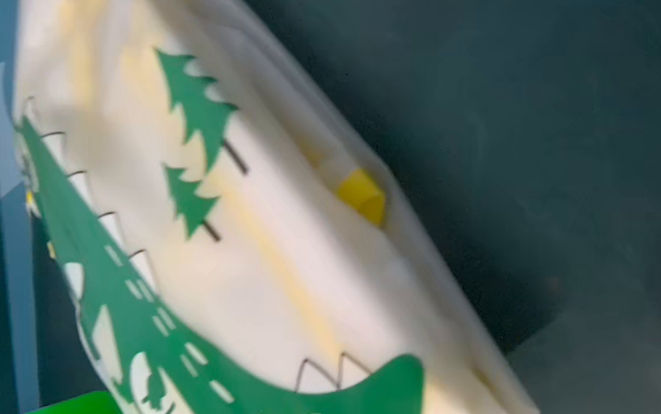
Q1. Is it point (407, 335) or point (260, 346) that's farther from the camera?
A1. point (260, 346)

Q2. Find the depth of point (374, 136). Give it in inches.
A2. 5.9

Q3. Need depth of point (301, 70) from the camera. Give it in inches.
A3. 6.0

